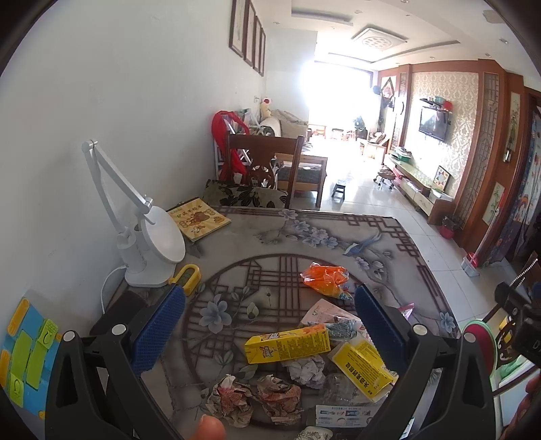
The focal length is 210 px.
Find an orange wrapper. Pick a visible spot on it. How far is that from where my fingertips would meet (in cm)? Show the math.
Where the fingertips would meet: pixel (270, 282), depth ~ 13.1 cm
Orange wrapper: pixel (325, 279), depth ~ 42.6 cm
Forward = object depth - fingertip depth = 42.6 - 13.1 = 29.5 cm
Right of the fingertips ~ 11.7 cm
Down from the fingertips ~ 7.5 cm
Straight-line distance = sqrt(forward**2 + right**2 + down**2) = sqrt(29.5**2 + 11.7**2 + 7.5**2) = 32.6 cm
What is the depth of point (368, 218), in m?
0.734
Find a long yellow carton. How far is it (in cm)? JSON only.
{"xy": [287, 344], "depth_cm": 28.1}
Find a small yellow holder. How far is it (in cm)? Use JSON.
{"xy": [186, 278], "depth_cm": 44.1}
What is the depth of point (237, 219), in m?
0.690
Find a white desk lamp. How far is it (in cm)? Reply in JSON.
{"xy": [145, 237], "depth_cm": 40.3}
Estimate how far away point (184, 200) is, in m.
0.852
